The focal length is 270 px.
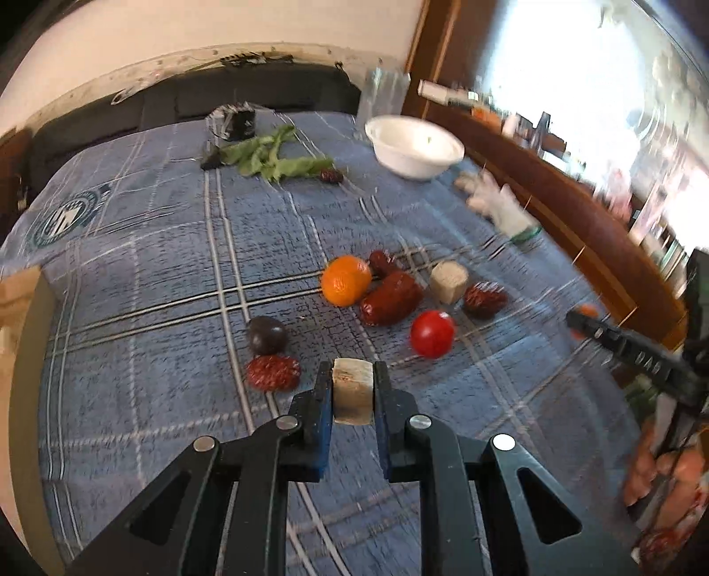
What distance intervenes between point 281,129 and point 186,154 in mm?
157

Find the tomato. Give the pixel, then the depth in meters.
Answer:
[432,333], 0.158 meters

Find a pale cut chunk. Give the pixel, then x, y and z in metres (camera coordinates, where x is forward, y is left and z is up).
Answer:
(352,392), at (0.099, 0.000, -0.035)

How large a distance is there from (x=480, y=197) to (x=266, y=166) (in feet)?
0.905

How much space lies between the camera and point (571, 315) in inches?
7.01

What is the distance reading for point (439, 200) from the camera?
32.4 cm

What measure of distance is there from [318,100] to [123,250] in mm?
1217

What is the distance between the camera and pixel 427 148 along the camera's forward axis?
385 mm

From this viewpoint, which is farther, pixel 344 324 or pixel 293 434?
pixel 344 324

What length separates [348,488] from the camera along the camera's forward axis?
113 mm

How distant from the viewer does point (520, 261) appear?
0.836 feet

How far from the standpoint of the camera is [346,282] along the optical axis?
0.171 meters

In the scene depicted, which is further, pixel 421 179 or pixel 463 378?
pixel 421 179

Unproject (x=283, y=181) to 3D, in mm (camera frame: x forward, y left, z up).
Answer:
(285, 79, 133)

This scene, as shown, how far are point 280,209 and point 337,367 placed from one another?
0.185m

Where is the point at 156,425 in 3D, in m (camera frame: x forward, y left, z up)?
(0.109, 0.108, -0.070)

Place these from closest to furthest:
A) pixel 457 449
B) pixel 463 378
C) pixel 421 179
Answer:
pixel 457 449
pixel 463 378
pixel 421 179

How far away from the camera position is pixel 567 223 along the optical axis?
488 millimetres

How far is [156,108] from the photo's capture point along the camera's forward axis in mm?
717
